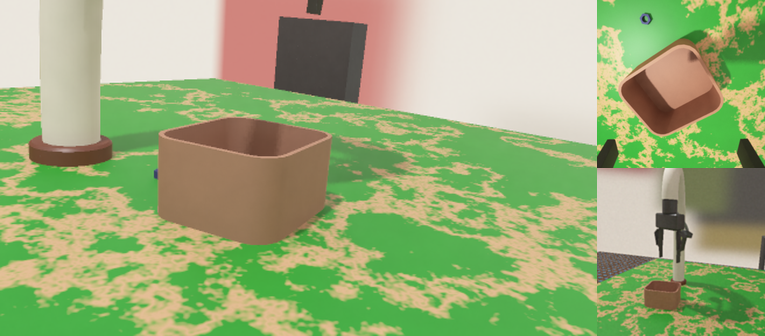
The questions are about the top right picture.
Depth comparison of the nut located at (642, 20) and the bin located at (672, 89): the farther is the bin.
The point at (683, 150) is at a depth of 37.3 centimetres.
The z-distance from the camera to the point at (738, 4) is 24.2 centimetres.
